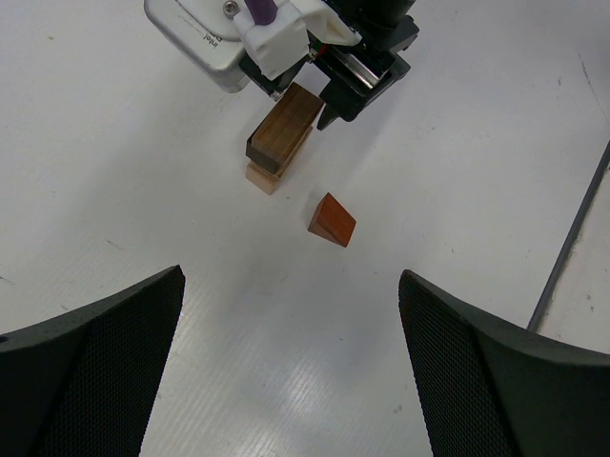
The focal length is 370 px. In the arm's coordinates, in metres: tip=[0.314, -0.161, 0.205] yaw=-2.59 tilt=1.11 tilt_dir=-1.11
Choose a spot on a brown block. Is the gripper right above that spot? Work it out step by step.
Brown block: pixel (334, 224)
Where the gripper would land: (261, 297)
Offset right in the image ≈ 0.061 m
Offset up in the image ≈ 0.066 m
Image right, in the arm's axes = (cos(yaw), sin(yaw)) = (cos(-2.59), sin(-2.59)) = (-0.852, -0.524)
Image up, in the arm's axes = (-sin(yaw), cos(yaw)) = (0.524, -0.852)
Move = offset right · image right + offset up · image up = 0.061 · (-0.852, -0.524) + 0.066 · (0.524, -0.852) = (-0.017, -0.088) m
New position = tip + move = (0.314, -0.161) + (-0.017, -0.088) = (0.297, -0.249) m
Length of the move = √((-0.017)² + (-0.088)²) = 0.090 m
Lined up (within 0.02 m)? 0.090 ≥ 0.02, so no
